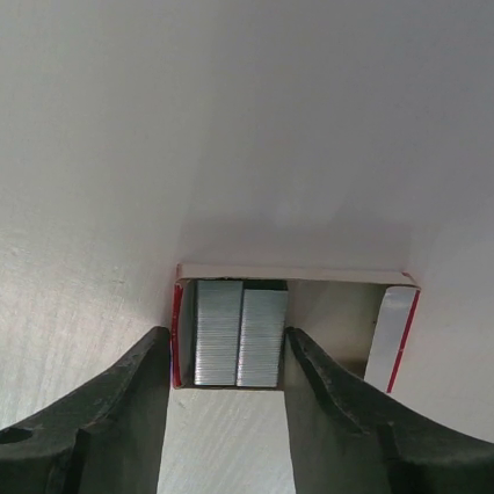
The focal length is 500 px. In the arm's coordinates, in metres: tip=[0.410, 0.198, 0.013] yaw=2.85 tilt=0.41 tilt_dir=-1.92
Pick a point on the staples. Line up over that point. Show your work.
Staples: pixel (261, 338)
Going straight down, the gripper lands at: (225, 335)
Offset right in the image ≈ 0.009 m
Offset up in the image ≈ 0.004 m
Image right, in the arm's axes = (cos(yaw), sin(yaw)) = (cos(2.85), sin(2.85)) = (-0.958, 0.287)
Image up, in the arm's axes = (-sin(yaw), cos(yaw)) = (-0.287, -0.958)
Move = offset right × image right + offset up × image up = 0.009 × (-0.958, 0.287) + 0.004 × (-0.287, -0.958) = (-0.010, -0.001) m
Target = tip + move = (0.410, 0.198) + (-0.010, -0.001) = (0.400, 0.197) m
Length of the move = √((-0.010)² + (-0.001)²) = 0.010 m
Lined up already (within 0.02 m)? 0.010 < 0.02, so yes
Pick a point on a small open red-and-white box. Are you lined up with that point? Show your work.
Small open red-and-white box: pixel (385, 325)
Going straight down, the gripper lands at: (225, 335)
Offset right in the image ≈ 0.046 m
Offset up in the image ≈ 0.006 m
Image right, in the arm's axes = (cos(yaw), sin(yaw)) = (cos(2.85), sin(2.85)) = (-0.958, 0.287)
Image up, in the arm's axes = (-sin(yaw), cos(yaw)) = (-0.287, -0.958)
Move = offset right × image right + offset up × image up = 0.046 × (-0.958, 0.287) + 0.006 × (-0.287, -0.958) = (-0.046, 0.007) m
Target = tip + move = (0.410, 0.198) + (-0.046, 0.007) = (0.364, 0.205) m
Length of the move = √((-0.046)² + 0.007²) = 0.047 m
Lined up (within 0.02 m)? 0.047 ≥ 0.02, so no
